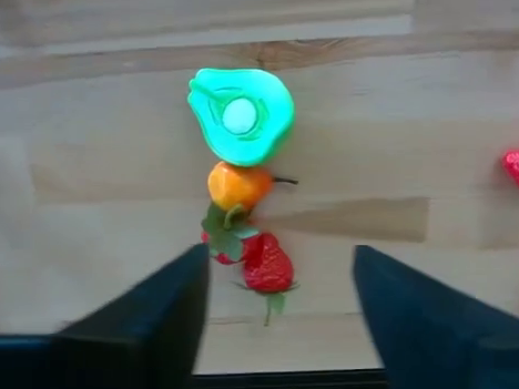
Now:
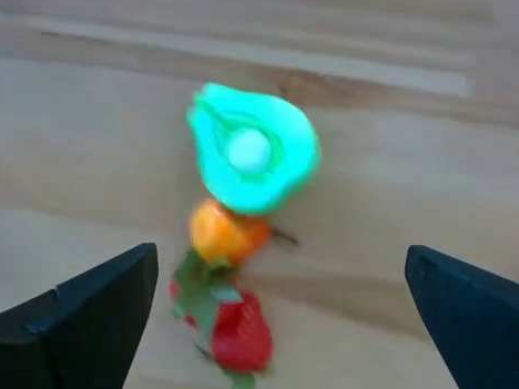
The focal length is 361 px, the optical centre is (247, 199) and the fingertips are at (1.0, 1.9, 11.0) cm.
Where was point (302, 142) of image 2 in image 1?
[280, 100]
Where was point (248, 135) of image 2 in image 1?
[236, 104]
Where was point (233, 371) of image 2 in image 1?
[265, 293]
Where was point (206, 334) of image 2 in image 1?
[238, 267]
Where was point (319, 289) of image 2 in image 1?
[322, 217]
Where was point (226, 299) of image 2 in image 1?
[246, 236]
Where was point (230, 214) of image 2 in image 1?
[235, 169]
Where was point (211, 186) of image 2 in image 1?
[216, 150]
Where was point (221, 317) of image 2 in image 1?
[246, 252]
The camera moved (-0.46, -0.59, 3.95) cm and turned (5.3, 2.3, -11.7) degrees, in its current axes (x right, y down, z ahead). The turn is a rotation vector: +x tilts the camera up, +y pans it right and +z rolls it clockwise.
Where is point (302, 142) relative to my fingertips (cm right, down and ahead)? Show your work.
Match in image 1: (280, 100)
Lens distortion: small
With the camera's turn undone = (280, 100) rotated by (-5.3, -2.3, 11.7) degrees = (281, 142)
Disparity in x = 281 - 302 = -21 px
Pixels from centre = 281 - 247 = 34 px
Depth = (focal length · move right - pixels from centre · move ahead) / disparity = (361 · (-0.46) - 34 · 3.95) / (-21) = (-166.06 - 134.3) / (-21) = -300.36 / (-21) = 14.3 cm
Right of the camera = (x - centre x) · depth / focal length = (302 - 247) · 14.3 / 361 = 2.2 cm
Down from the camera = (y - centre y) · depth / focal length = (142 - 199) · 14.3 / 361 = -2.3 cm
From the fingertips = (right, down, depth) - fingertips = (2.2, -2.3, 14.3) - (1.0, 1.9, 11.0) = (1.2, -4.2, 3.3) cm
If I closed now, would that point be between the fingertips? no
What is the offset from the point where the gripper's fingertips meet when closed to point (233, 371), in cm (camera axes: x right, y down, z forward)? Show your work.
Match in image 1: (265, 293)
Lens distortion: small
With the camera's turn undone = (265, 293) rotated by (-5.3, -2.3, 11.7) degrees = (227, 330)
Disparity in y = 330 - 371 = -41 px
Pixels from centre = 330 - 199 = 131 px
Depth = (focal length · move down - pixels from centre · move ahead) / disparity = (361 · (-0.59) - 131 · 3.95) / (-41) = (-212.99 - 517.45) / (-41) = -730.44 / (-41) = 17.8 cm
Right of the camera = (x - centre x) · depth / focal length = (233 - 247) · 17.8 / 361 = -0.7 cm
Down from the camera = (y - centre y) · depth / focal length = (371 - 199) · 17.8 / 361 = 8.5 cm
From the fingertips = (right, down, depth) - fingertips = (-0.7, 8.5, 17.8) - (1.0, 1.9, 11.0) = (-1.7, 6.6, 6.8) cm
If I closed now, would that point be between the fingertips? no
